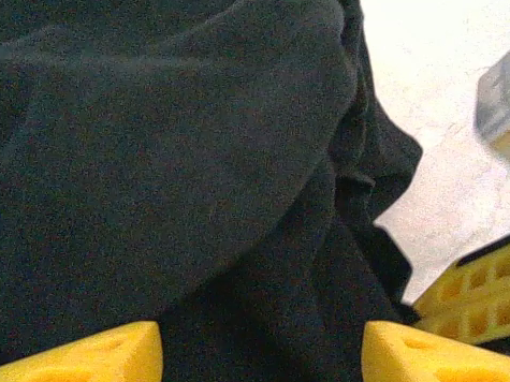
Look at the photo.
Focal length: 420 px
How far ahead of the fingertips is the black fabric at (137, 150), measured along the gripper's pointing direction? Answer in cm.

That'd be 4.9 cm.

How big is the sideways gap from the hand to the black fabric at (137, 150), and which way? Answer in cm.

3.7 cm to the left, roughly.

